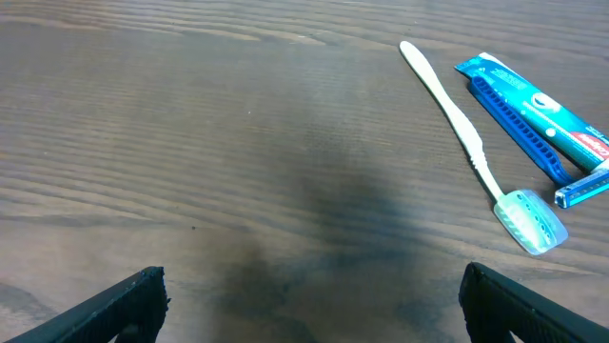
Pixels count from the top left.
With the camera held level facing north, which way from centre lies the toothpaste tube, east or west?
East.
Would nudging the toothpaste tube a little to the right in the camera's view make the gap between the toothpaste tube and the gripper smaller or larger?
Larger.
